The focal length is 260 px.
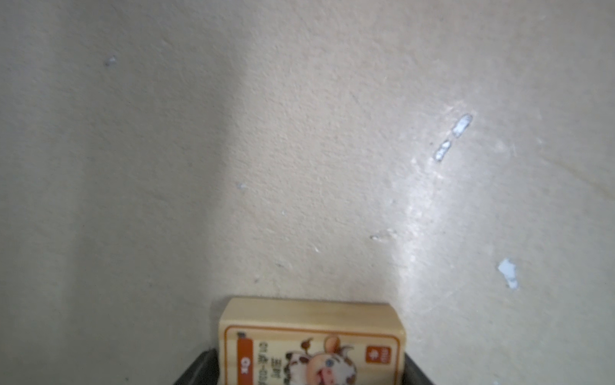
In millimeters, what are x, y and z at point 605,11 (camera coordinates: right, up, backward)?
(91, 51, -80)

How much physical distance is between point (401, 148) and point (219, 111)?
63 mm

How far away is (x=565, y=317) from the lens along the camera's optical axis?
0.307ft

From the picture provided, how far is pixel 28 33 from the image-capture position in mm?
85

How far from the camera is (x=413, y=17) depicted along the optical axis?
0.08 m

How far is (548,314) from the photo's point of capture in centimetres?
9.4

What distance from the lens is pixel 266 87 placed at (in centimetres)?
8.5

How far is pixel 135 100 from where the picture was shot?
3.43 inches

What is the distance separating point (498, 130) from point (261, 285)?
0.313ft

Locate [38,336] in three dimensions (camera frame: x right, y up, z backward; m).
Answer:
(-0.108, -0.054, -0.101)

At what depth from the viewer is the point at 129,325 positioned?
99mm

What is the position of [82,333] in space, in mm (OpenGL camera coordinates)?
(-89, -52, -100)

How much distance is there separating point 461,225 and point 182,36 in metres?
0.11

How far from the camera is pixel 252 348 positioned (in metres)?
0.08

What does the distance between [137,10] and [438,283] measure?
0.441ft

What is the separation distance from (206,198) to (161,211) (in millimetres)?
17

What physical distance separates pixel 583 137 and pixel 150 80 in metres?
0.14

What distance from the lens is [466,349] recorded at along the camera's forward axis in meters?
0.10
